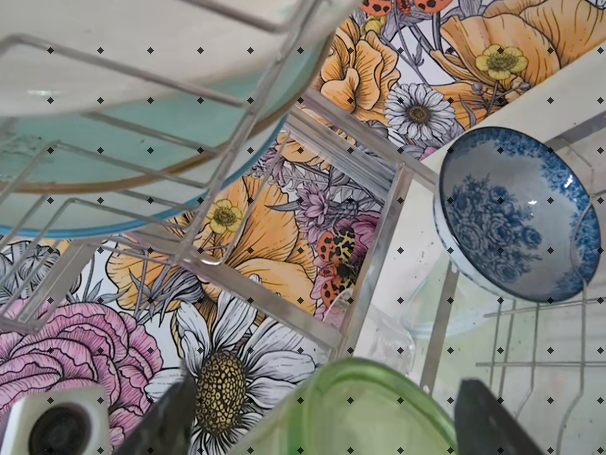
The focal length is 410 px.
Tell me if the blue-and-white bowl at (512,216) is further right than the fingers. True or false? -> true
